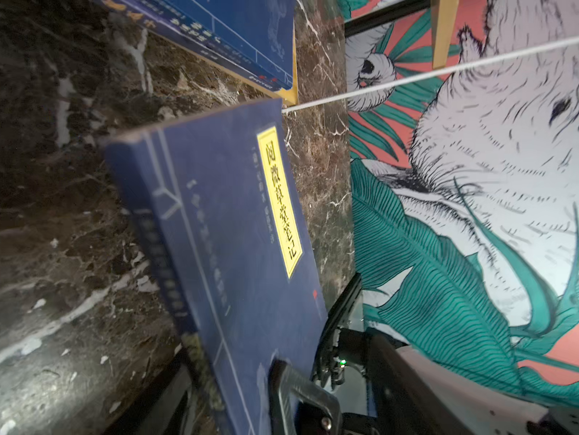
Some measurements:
- Depth estimate for the spot at pixel (12, 307), please.
- 12.4 cm
- Depth estimate for the spot at pixel (187, 343), please.
- 8.2 cm
- Depth estimate for the spot at pixel (20, 175), please.
- 12.5 cm
